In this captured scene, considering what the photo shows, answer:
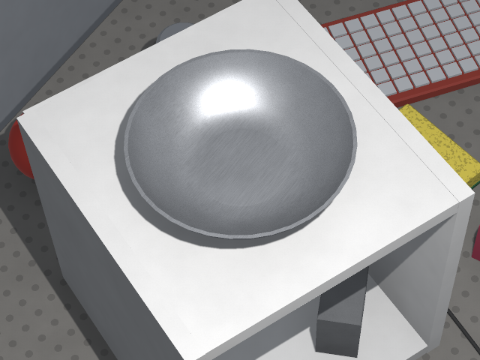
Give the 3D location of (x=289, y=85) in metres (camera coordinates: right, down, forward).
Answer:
(0.039, -0.076, 0.997)

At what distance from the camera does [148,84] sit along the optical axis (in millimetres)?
1033

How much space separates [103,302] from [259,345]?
0.17m

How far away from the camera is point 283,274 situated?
92.8 centimetres

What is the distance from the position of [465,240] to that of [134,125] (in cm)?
42.9

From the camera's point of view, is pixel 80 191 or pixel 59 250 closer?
pixel 80 191

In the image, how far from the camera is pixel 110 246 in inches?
37.22

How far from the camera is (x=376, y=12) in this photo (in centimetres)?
139.7

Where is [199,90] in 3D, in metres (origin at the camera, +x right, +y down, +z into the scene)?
(-0.032, -0.072, 1.001)

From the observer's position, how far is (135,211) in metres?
0.96

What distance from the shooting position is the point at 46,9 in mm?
1608

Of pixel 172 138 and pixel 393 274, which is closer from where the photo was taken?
pixel 172 138

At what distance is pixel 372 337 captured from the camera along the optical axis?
1170 mm

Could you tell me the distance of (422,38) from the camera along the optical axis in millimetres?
1370

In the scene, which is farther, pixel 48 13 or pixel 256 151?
pixel 48 13

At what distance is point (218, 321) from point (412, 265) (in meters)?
0.26

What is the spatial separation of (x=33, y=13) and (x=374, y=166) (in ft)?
2.42
